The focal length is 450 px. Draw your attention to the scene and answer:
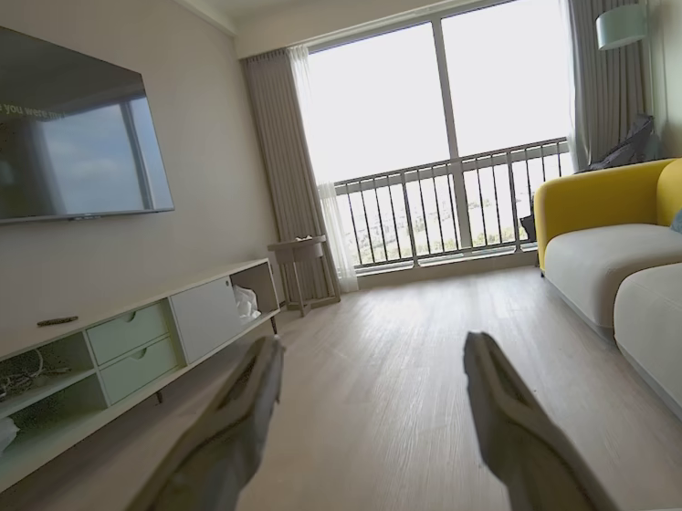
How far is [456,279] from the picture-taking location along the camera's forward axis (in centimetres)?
336.6

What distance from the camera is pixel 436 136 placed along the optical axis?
11.956ft

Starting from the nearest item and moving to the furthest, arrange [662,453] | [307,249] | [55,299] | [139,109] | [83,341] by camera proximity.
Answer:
[662,453], [83,341], [55,299], [139,109], [307,249]

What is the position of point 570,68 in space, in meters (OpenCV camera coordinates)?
(1.658, -1.351, 3.215)

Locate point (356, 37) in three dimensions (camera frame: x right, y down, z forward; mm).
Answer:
(130, -1745, 3702)

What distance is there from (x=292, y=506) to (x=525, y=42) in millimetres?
3514

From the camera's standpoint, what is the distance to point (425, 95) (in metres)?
3.636

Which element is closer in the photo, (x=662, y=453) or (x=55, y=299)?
(x=662, y=453)

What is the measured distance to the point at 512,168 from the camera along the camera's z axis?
349.9cm

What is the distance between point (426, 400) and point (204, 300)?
114.7cm

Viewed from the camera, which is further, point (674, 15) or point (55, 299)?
point (674, 15)

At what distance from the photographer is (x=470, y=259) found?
355.0cm

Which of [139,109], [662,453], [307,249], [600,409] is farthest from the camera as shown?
[307,249]

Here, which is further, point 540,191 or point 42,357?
point 540,191

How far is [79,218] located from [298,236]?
195.5 centimetres

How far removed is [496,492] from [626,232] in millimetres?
1480

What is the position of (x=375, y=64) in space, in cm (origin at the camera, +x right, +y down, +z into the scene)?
(28.5, -153.8, 370.2)

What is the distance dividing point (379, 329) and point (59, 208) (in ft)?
5.237

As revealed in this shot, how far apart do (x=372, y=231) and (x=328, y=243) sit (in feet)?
1.515

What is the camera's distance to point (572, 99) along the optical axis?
323.7cm

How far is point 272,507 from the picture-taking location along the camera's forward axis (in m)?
1.140

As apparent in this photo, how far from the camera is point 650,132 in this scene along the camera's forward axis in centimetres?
281.6

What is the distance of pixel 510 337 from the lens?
197.3 centimetres
